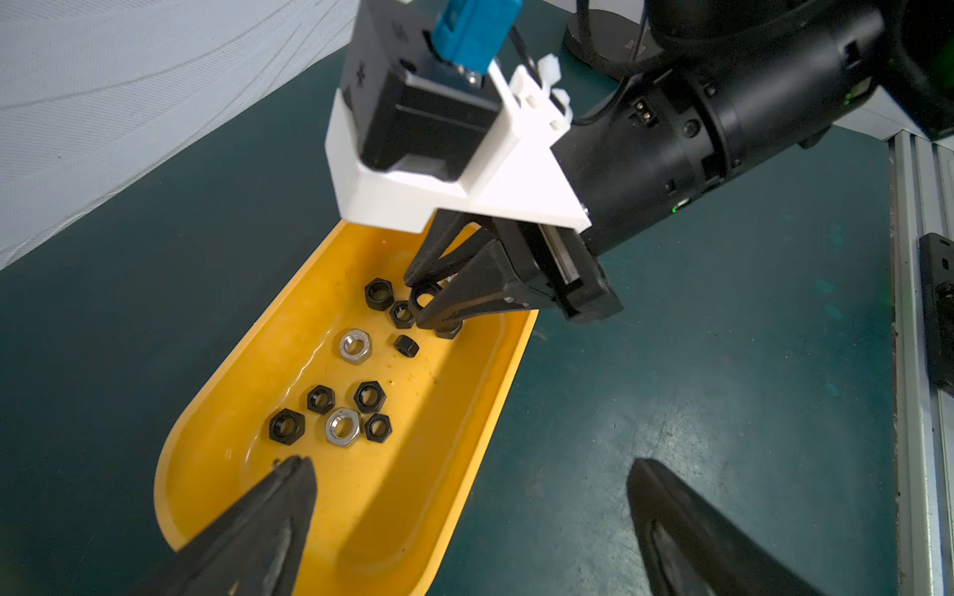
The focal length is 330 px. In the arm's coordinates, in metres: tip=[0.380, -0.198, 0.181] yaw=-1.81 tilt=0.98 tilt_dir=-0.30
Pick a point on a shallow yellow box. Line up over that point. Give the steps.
Shallow yellow box: at (392, 487)
Spot straight below the gripper: (453, 481)
Gap right in the image ≈ -0.040 m
Gap up in the image ≈ -0.004 m
Image right, in the arm's axes = (cos(yaw), sin(yaw)) = (cos(-1.81), sin(-1.81)) = (-0.237, -0.972)
Image up, in the arm's axes = (-sin(yaw), cos(yaw)) = (0.972, -0.237)
Move = gap right × image right + gap up × image up = -0.040 × (-0.237, -0.972) + (-0.004) × (0.972, -0.237) = (0.006, 0.040) m
New position = tip + move = (0.380, -0.198) + (0.006, 0.040) = (0.386, -0.158) m
Distance to move = √(0.006² + 0.040²) = 0.040 m
Lined up before the move (within 0.02 m)? 0.040 ≥ 0.02, so no
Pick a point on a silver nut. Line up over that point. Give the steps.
Silver nut: at (356, 342)
Spot straight below the gripper: (453, 481)
Gap right in the image ≈ -0.081 m
Gap up in the image ≈ 0.096 m
Image right, in the arm's axes = (cos(yaw), sin(yaw)) = (cos(-1.81), sin(-1.81)) = (-0.237, -0.972)
Image up, in the arm's axes = (-sin(yaw), cos(yaw)) = (0.972, -0.237)
Move = gap right × image right + gap up × image up = -0.081 × (-0.237, -0.972) + 0.096 × (0.972, -0.237) = (0.113, 0.056) m
New position = tip + move = (0.380, -0.198) + (0.113, 0.056) = (0.493, -0.142) m
Distance to move = √(0.113² + 0.056²) = 0.126 m
Lined up before the move (within 0.02 m)? 0.126 ≥ 0.02, so no
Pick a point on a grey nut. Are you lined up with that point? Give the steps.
Grey nut: at (369, 396)
Spot straight below the gripper: (453, 481)
Gap right in the image ≈ -0.064 m
Gap up in the image ≈ 0.055 m
Image right, in the arm's axes = (cos(yaw), sin(yaw)) = (cos(-1.81), sin(-1.81)) = (-0.237, -0.972)
Image up, in the arm's axes = (-sin(yaw), cos(yaw)) = (0.972, -0.237)
Move = gap right × image right + gap up × image up = -0.064 × (-0.237, -0.972) + 0.055 × (0.972, -0.237) = (0.069, 0.049) m
New position = tip + move = (0.380, -0.198) + (0.069, 0.049) = (0.449, -0.149) m
Distance to move = √(0.069² + 0.049²) = 0.085 m
Lined up (within 0.02 m)? 0.085 ≥ 0.02, so no
